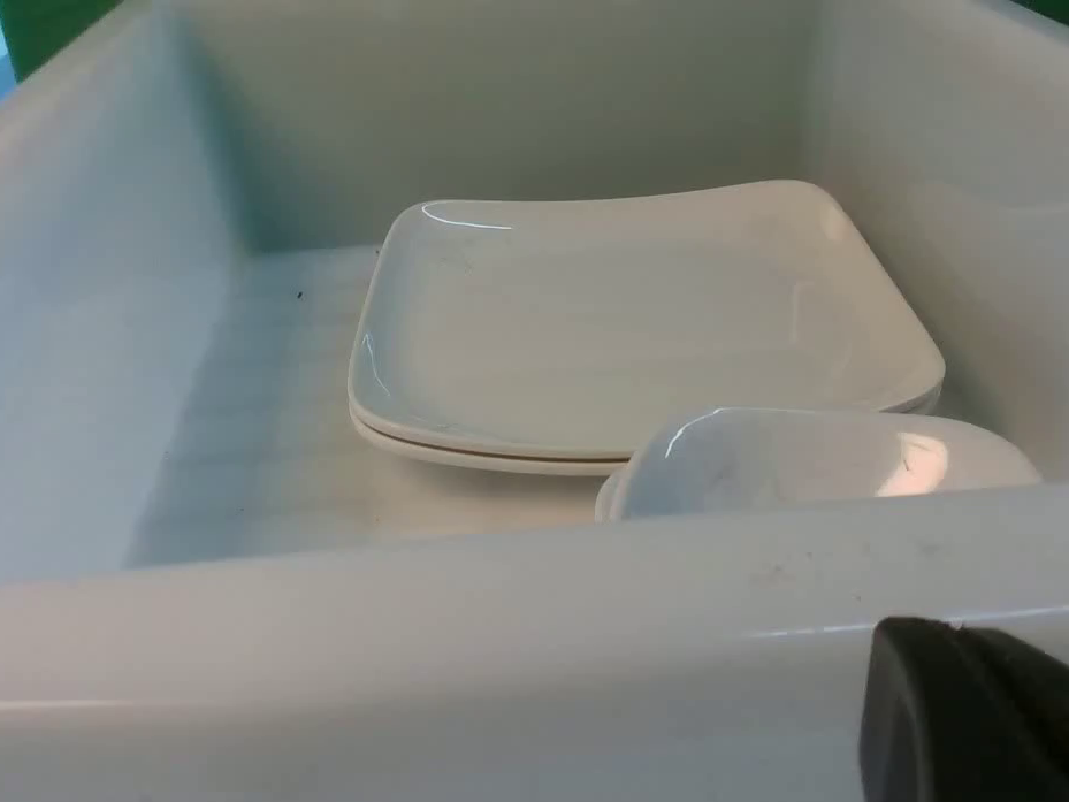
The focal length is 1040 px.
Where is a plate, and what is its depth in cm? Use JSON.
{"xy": [574, 320], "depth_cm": 47.7}
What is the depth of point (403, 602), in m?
0.148
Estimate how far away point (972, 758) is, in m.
0.088
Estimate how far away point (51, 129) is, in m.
0.374
